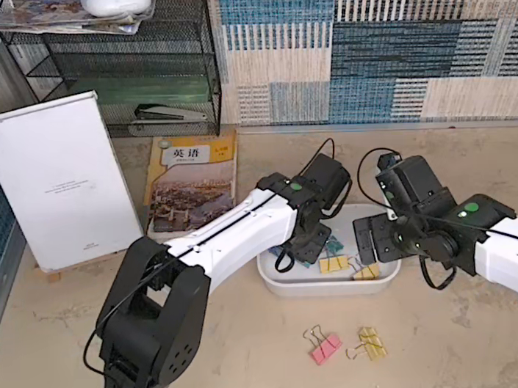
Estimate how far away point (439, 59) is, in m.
1.149
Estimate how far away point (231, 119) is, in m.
1.246
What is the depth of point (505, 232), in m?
0.581
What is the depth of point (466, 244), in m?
0.587
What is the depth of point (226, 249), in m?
0.594
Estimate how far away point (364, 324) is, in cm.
93.3
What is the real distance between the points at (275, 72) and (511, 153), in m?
0.528
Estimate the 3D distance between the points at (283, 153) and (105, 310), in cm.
67.6
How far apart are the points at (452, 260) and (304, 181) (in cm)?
24.9
